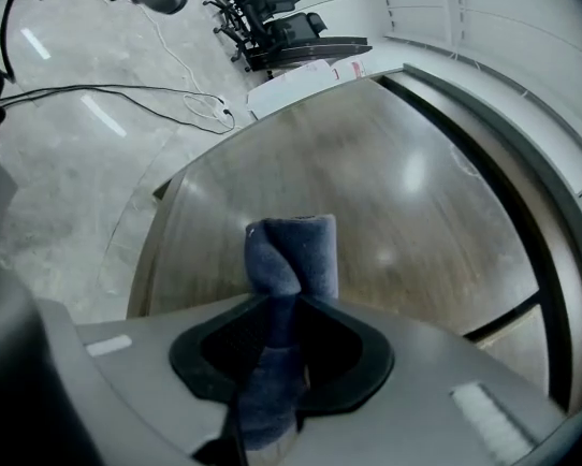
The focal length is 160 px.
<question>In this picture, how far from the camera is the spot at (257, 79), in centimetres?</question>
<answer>About 168.6 centimetres.</answer>
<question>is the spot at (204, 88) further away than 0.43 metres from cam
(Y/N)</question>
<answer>Y</answer>
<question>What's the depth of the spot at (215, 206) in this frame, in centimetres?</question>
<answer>Roughly 21.5 centimetres from the viewpoint.</answer>
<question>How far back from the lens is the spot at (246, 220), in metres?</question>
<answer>Looks like 0.176 metres.</answer>
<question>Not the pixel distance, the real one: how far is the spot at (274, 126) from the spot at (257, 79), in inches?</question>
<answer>Best guess: 98.3 inches.</answer>
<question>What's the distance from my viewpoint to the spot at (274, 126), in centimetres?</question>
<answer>Close to 24.5 centimetres.</answer>
